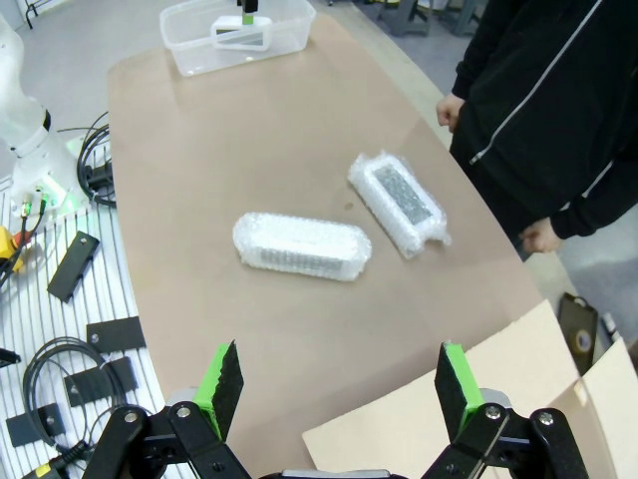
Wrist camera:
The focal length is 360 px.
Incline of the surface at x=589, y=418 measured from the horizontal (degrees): 83
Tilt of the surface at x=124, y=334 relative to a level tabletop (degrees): 5
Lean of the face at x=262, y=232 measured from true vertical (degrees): 86
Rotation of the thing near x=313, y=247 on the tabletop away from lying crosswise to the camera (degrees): 7
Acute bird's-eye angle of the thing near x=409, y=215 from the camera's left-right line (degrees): 59
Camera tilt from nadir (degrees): 27
